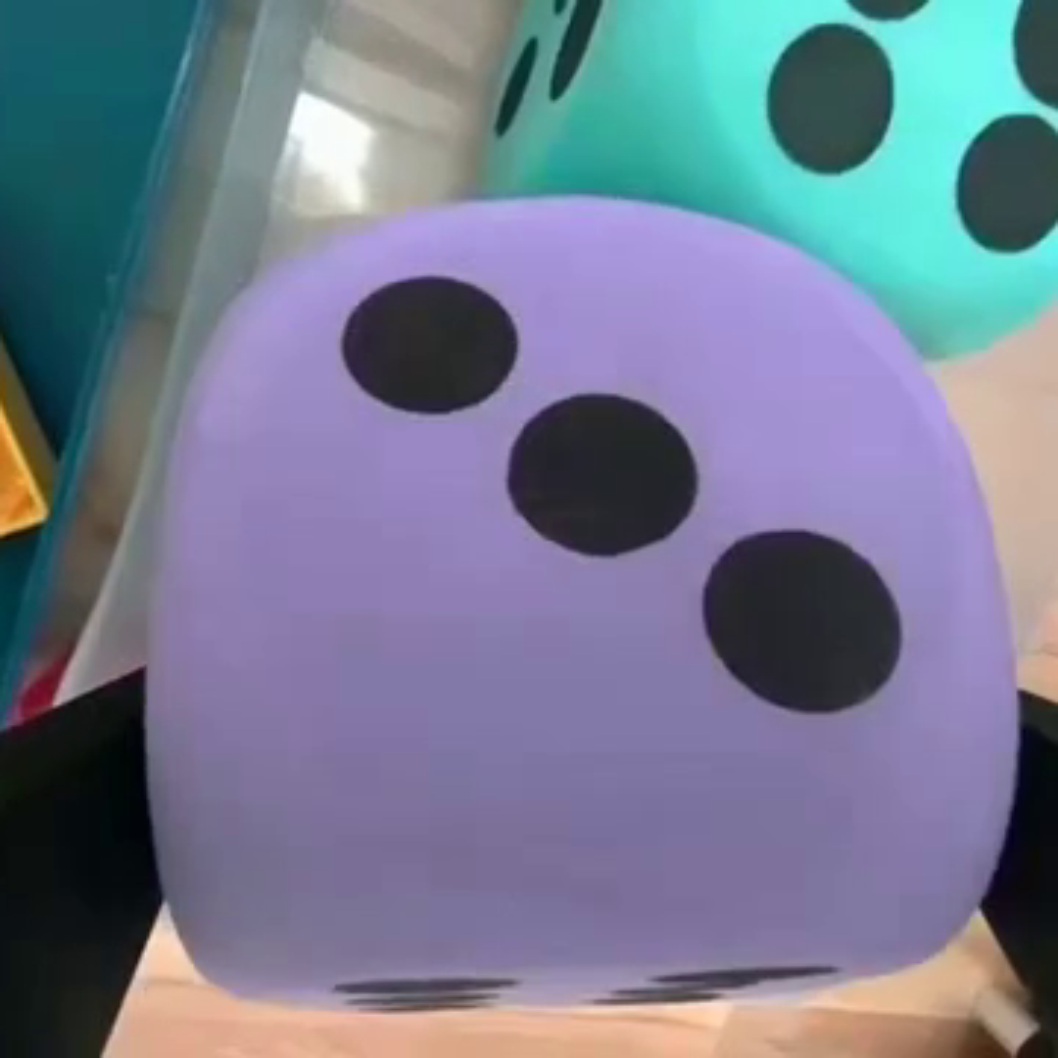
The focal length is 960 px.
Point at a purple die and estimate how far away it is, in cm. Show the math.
Position in the image: (571, 601)
Endpoints: (154, 611), (1003, 591)
Size in pixels = √((1003 - 154)² + (611 - 591)²) = 849 px
Physical size ≈ 7.0 cm
Depth = focal length × physical size / size in pixels = 960 × 7.0 / 849 = 7.9 cm
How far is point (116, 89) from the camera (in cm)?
17.5
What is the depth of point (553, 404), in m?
0.079
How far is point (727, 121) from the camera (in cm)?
11.4
